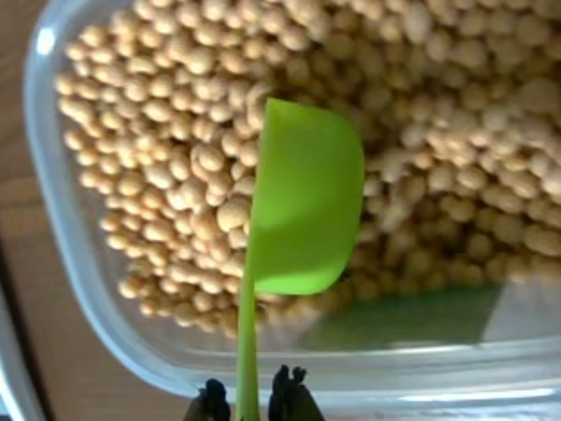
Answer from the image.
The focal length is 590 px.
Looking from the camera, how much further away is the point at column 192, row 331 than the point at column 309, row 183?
4.1 cm.

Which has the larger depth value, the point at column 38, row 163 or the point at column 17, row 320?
The point at column 17, row 320.

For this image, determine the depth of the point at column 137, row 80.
15.6 cm.

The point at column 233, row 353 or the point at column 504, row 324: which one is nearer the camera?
The point at column 504, row 324.

